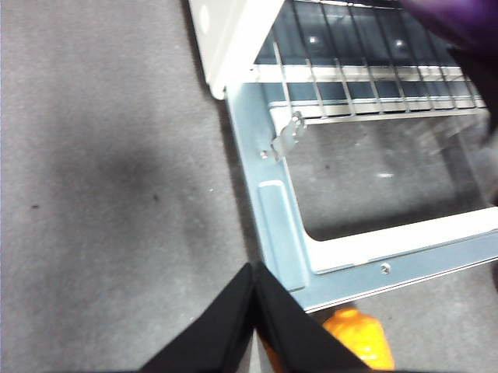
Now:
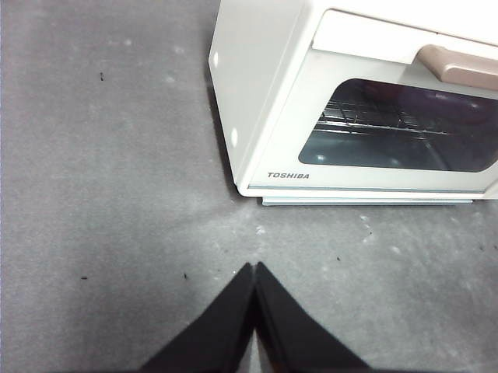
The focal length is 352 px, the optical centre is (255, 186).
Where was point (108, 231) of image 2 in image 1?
[57, 149]
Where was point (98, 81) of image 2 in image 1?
out of view
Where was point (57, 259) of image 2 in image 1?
out of view
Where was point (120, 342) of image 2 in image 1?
[89, 275]
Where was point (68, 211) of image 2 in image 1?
[3, 125]
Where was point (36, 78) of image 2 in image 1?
out of view
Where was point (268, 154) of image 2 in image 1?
[248, 48]
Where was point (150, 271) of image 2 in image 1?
[114, 194]
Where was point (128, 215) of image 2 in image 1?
[78, 126]
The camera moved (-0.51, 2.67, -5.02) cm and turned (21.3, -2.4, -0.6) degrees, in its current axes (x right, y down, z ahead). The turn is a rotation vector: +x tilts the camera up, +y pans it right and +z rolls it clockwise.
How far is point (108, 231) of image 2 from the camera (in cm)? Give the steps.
Match in image 1: (57, 149)
Lens distortion: small
Corrected for the turn = (57, 149) rotated by (-21.3, 2.4, 0.6) degrees = (70, 280)
Parallax in y = 280 - 231 = 49 px
Pixels from centre = 280 - 186 = 94 px
Depth = (focal length * move down - pixels from centre * move ahead) / parallax = (352 * 2.67 - 94 * (-5.02)) / 49 = (939.84 - (-471.88)) / 49 = 1411.72 / 49 = 28.8 cm
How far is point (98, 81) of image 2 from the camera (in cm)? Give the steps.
Match in image 1: out of view, so can't triangulate
Estimated depth ≈ 41.1 cm
